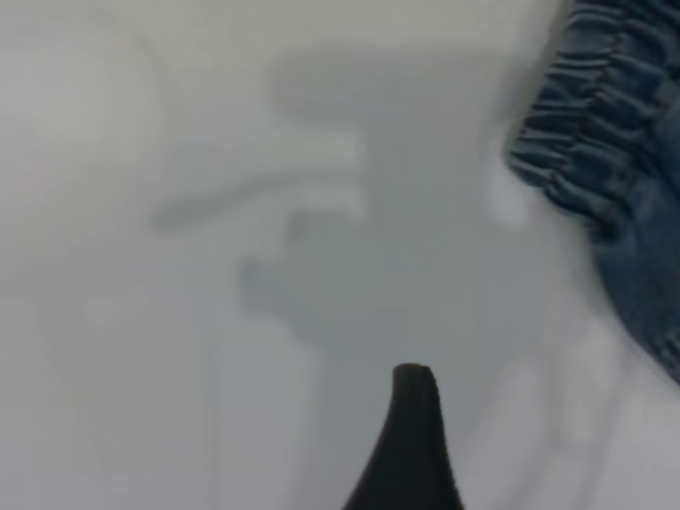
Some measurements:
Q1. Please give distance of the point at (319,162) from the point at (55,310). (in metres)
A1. about 0.112 meters

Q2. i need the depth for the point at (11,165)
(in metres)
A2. about 0.236 meters

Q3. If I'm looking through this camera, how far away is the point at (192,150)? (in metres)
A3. about 0.237 meters

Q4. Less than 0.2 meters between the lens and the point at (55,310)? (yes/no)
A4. no

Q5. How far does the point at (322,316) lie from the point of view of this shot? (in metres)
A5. about 0.246 meters

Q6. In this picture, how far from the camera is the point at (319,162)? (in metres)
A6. about 0.238 meters

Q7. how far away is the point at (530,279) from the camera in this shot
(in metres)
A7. about 0.245 meters

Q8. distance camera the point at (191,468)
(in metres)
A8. about 0.251 meters

